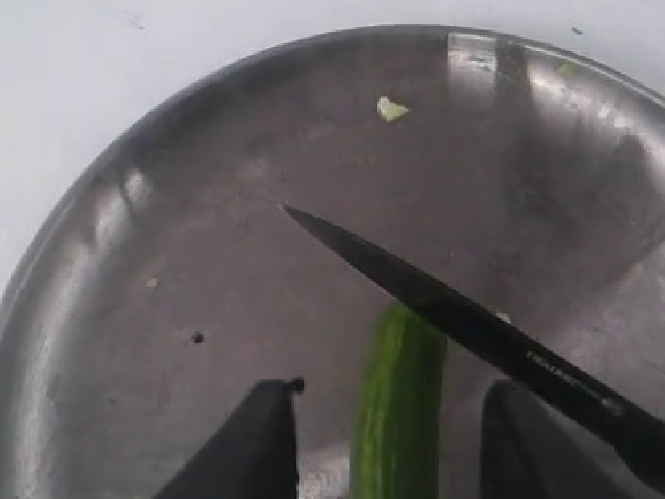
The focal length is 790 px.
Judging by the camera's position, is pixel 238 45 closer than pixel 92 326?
No

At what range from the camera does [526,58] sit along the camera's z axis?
0.276 m

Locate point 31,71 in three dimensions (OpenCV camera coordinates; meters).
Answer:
(-0.104, -0.062, 0.281)

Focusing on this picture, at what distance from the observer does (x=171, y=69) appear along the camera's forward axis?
0.933ft

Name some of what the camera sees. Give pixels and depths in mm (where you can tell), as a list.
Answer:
- small pale green scrap (391, 111): 273 mm
- black knife (503, 340)

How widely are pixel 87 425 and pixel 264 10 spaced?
162mm

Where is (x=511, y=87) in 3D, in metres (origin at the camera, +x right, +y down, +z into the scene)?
(0.063, -0.058, 0.276)

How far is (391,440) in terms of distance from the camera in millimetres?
210

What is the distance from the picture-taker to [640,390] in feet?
0.787

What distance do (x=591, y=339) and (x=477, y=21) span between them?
0.132m

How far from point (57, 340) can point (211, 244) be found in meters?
0.052

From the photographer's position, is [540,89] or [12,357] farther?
[540,89]

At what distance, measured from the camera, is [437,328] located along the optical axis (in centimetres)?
23.5

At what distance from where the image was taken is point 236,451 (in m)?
0.102

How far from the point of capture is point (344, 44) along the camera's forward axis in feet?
0.900

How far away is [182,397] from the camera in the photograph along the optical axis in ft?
0.764

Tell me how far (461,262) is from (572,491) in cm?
16.5

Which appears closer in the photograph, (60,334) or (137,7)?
(60,334)
